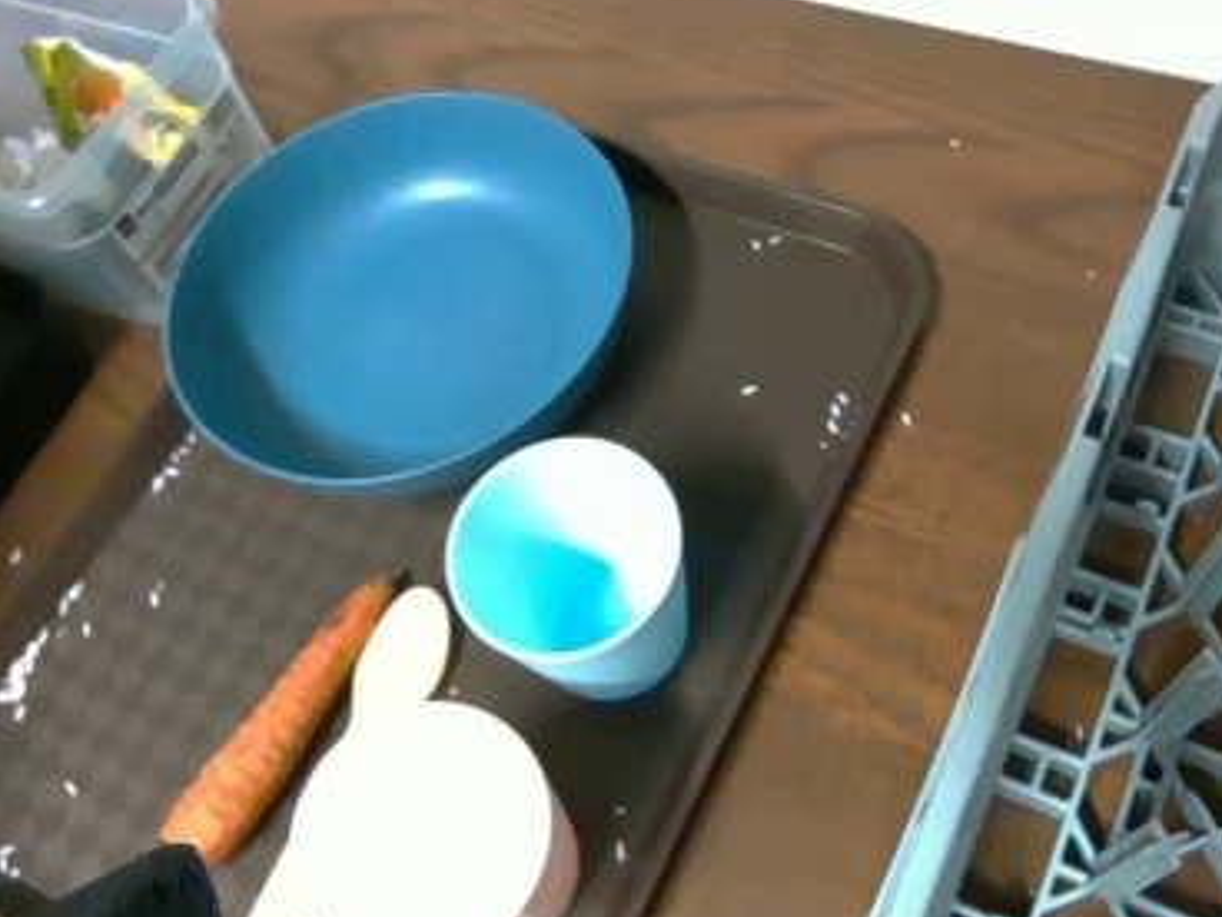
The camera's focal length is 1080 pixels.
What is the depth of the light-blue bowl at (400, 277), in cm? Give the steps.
True size ≈ 19.1 cm
Opposite edges: (182, 268), (618, 312)
Apparent size = √((618 − 182)² + (312 − 268)²) = 438 px
Distance from the camera = focal length × true size ÷ apparent size = 1080 × 19.1 ÷ 438 = 47.1 cm
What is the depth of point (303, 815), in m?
0.319
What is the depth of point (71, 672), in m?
0.440
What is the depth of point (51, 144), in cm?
55.6
